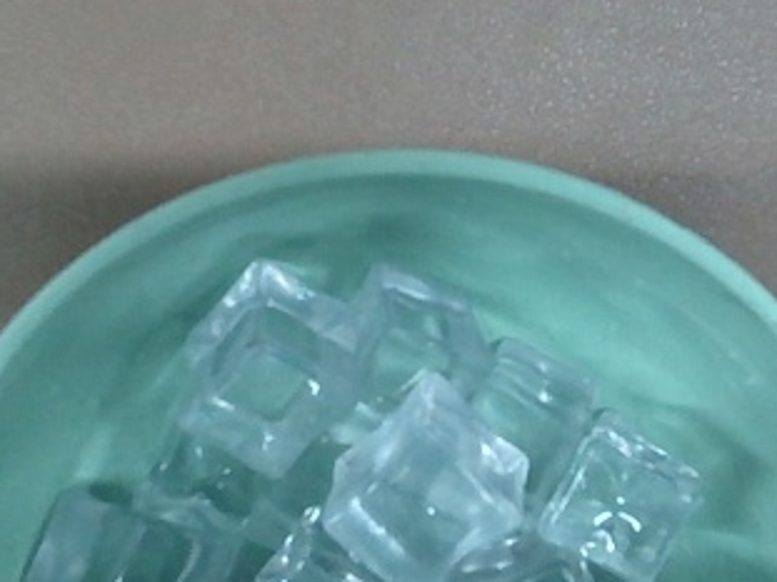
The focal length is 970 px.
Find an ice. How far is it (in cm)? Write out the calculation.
Pixel: (423, 485)
Endpoints: (362, 562), (487, 430)
Size in the image = sqrt((487 - 362)**2 + (562 - 430)**2) = 182 px
Real size ~ 2.9 cm
Depth = focal length * real size / size in the image = 970 * 2.9 / 182 = 15.5 cm
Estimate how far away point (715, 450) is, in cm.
15.4
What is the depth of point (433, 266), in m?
0.152
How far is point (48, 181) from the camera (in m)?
0.166
